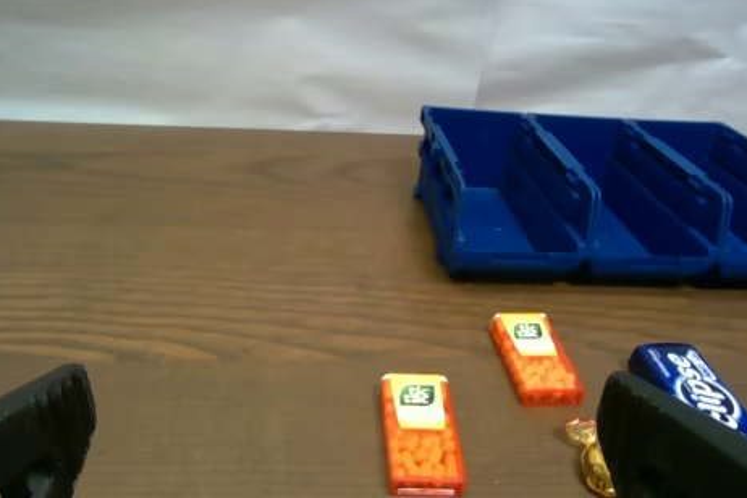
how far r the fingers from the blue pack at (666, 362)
Roughly 293 millimeters.
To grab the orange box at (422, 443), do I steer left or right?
Pretty sure it's right.
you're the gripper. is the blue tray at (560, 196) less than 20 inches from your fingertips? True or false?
true
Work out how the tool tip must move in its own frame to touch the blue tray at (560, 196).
Move 153 millimeters to the right, 97 millimeters down and 302 millimeters forward.
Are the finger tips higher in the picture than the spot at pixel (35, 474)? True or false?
True.
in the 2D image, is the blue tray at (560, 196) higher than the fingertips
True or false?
True.
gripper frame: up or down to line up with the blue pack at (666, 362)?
For pointing at the blue pack at (666, 362), the required vertical shift in gripper coordinates is down.
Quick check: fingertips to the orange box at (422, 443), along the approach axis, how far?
115 millimeters or so.
